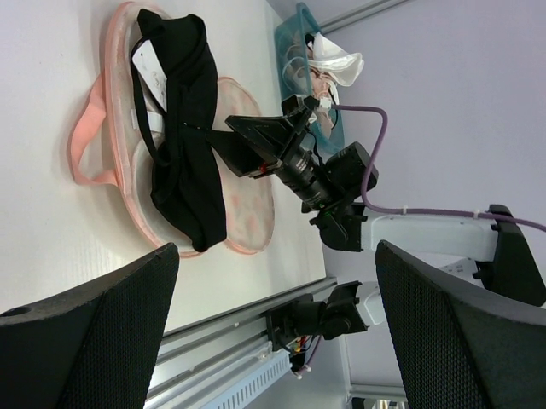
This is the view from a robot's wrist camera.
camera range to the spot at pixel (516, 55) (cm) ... 77
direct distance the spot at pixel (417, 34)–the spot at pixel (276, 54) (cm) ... 38
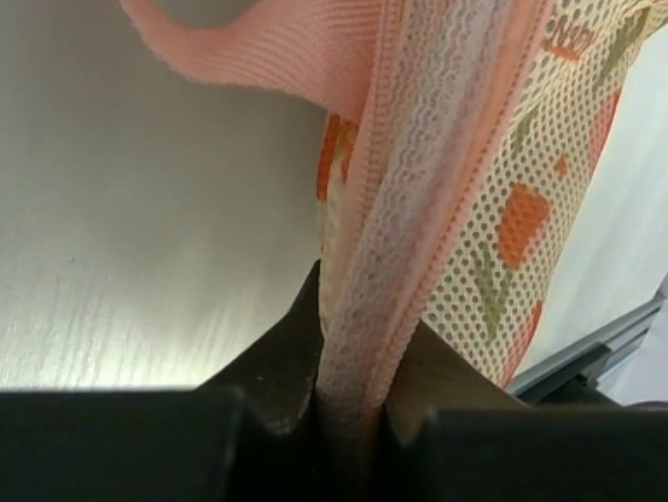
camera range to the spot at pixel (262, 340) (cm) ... 10
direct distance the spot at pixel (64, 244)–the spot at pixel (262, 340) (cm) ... 5
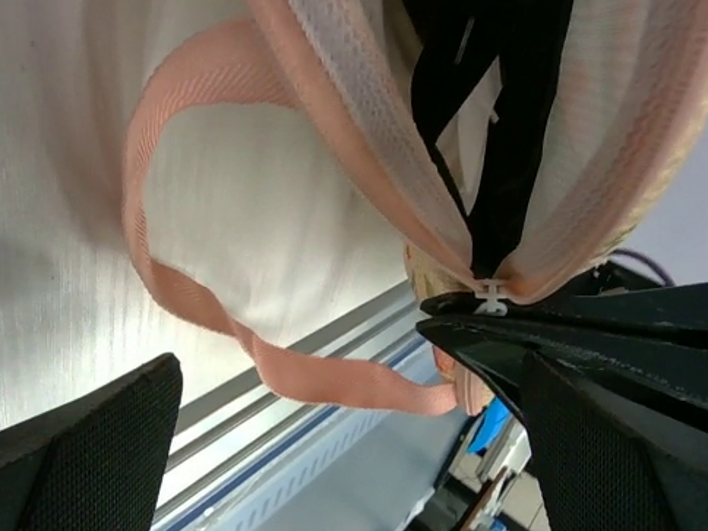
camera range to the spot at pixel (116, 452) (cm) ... 11
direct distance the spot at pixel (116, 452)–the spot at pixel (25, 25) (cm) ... 8
